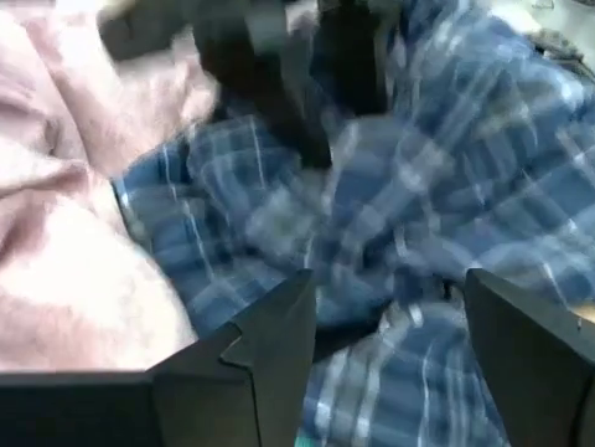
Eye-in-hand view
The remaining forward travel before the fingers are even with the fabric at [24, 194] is 10.5 cm.
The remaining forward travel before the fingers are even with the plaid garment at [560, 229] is 8.5 cm.
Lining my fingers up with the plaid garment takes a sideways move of 9.0 cm to the right.
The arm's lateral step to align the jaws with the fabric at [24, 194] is 18.3 cm to the left.
